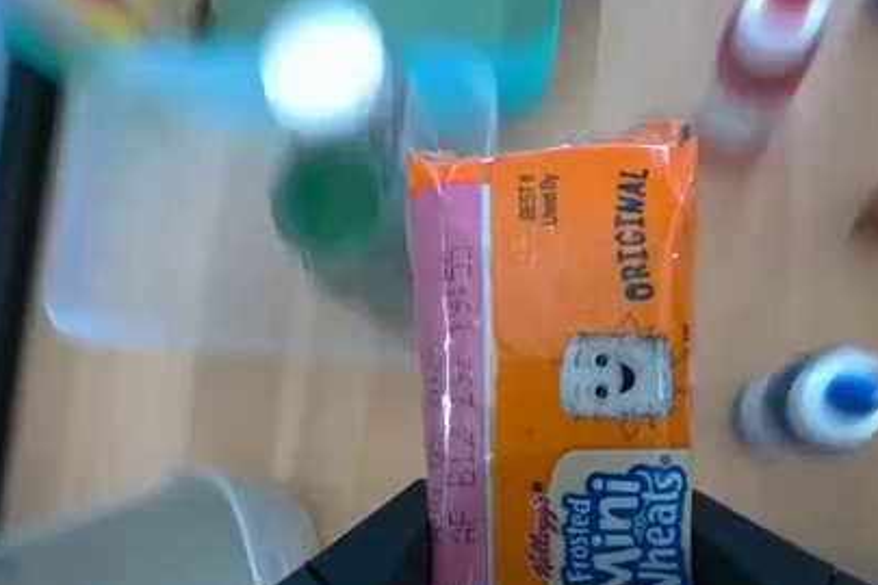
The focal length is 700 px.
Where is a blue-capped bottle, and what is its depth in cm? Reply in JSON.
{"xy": [811, 410], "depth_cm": 22.1}
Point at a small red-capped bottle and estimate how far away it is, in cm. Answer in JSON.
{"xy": [768, 44], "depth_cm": 23.9}
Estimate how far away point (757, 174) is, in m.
0.325
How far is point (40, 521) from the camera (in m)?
0.358
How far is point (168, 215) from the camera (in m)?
0.364
